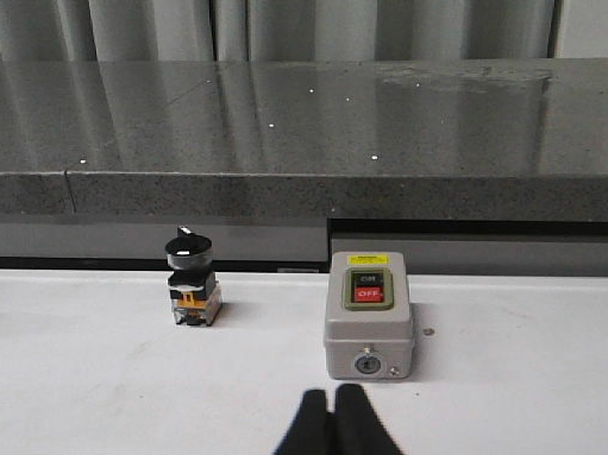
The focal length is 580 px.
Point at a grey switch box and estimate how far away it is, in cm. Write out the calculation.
Position in the image: (368, 314)
Endpoints: (326, 316), (411, 316)
Span in the image = 411 - 326 = 85 px
Physical span ≈ 5.4 cm
Distance from the camera = focal length × physical span / span in the image = 580 × 5.4 / 85 = 36.8 cm
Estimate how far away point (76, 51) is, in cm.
105.6
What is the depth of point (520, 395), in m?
0.378
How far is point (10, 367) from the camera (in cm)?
41.6
